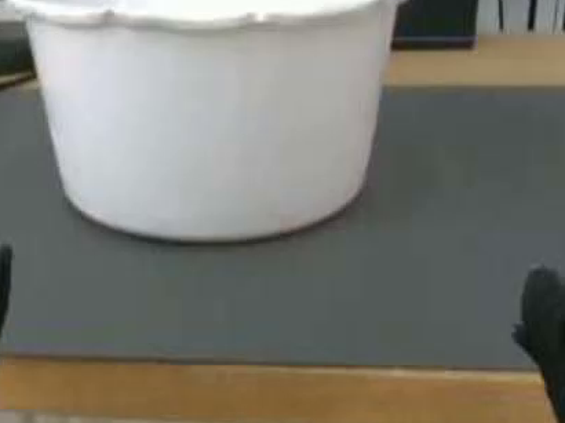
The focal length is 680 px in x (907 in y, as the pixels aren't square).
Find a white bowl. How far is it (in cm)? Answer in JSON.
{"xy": [211, 86], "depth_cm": 32.8}
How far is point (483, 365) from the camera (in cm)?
27.9
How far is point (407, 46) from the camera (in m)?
0.761
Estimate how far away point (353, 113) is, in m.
0.368
